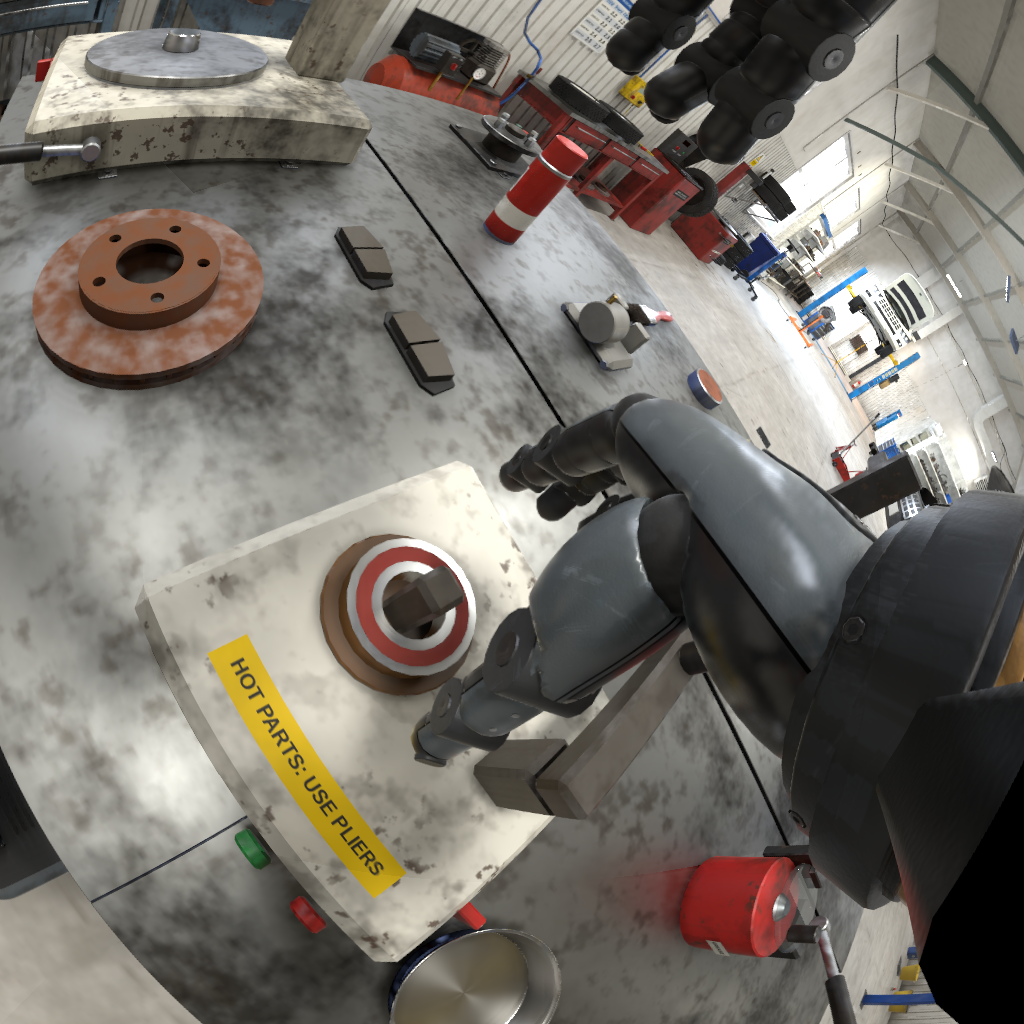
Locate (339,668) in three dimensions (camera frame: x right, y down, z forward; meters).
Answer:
(-0.095, 0.087, 0.239)

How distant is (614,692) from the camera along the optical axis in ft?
1.53

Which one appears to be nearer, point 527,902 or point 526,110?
point 527,902

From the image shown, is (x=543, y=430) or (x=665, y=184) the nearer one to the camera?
(x=543, y=430)

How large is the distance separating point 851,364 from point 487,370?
66.573 feet

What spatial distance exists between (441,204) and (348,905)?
87.6 centimetres

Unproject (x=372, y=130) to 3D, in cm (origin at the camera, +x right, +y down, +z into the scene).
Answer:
(-26.7, -73.0, 66.9)

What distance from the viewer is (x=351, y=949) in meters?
0.22

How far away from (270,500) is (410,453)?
14.5cm

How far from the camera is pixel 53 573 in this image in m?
0.21

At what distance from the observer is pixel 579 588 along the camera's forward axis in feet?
0.30

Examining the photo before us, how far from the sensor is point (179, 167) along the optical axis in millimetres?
387

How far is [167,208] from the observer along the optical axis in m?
0.36

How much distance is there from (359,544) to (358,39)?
806mm

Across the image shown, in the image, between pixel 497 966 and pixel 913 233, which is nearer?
pixel 497 966

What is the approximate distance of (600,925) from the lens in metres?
0.33

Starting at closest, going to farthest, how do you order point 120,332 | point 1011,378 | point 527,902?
point 120,332
point 527,902
point 1011,378

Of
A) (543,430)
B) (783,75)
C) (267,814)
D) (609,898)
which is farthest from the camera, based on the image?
(543,430)

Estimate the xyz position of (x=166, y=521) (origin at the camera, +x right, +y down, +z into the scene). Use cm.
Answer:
(-25.4, 0.7, 28.2)

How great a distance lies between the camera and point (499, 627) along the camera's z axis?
12.0cm

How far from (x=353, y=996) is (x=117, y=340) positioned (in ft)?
1.79

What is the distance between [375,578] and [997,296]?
1589.7 cm

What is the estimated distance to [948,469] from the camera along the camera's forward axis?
8249mm
